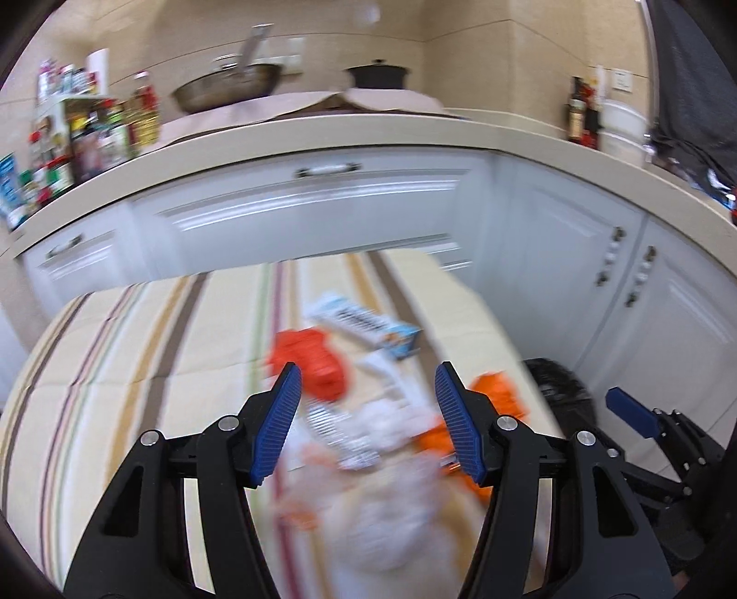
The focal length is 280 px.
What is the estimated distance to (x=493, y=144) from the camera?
0.55 meters

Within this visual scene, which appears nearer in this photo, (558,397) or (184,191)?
(184,191)

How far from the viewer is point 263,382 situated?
24.7cm

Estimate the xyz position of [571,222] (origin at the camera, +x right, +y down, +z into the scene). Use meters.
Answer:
(0.399, -0.148, 0.447)

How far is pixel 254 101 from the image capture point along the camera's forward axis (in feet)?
1.56

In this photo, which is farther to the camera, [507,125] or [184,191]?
[507,125]

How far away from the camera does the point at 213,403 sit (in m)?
0.22

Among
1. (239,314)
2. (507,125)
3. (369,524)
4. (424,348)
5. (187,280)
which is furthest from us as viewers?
(507,125)

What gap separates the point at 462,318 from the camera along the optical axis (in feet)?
1.05

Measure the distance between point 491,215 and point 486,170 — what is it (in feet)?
0.41

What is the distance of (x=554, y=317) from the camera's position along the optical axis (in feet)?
1.78

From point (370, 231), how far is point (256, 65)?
0.49 metres

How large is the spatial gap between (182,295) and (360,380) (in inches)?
12.20

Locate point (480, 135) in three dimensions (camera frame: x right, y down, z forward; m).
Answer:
(0.245, -0.359, 0.524)

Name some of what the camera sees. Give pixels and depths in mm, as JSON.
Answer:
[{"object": "pan", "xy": [230, 92], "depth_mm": 469}, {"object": "red-orange wrapper", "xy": [313, 363], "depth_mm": 215}, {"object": "black pot", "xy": [378, 74], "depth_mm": 600}, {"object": "beige counter", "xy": [368, 134], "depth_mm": 457}, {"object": "striped tablecloth", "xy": [137, 368], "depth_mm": 246}, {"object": "orange wrapper", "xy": [498, 396], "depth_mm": 187}]

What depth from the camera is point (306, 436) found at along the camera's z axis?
202 mm

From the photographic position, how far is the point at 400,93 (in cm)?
59.8

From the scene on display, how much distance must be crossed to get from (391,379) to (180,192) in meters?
0.47
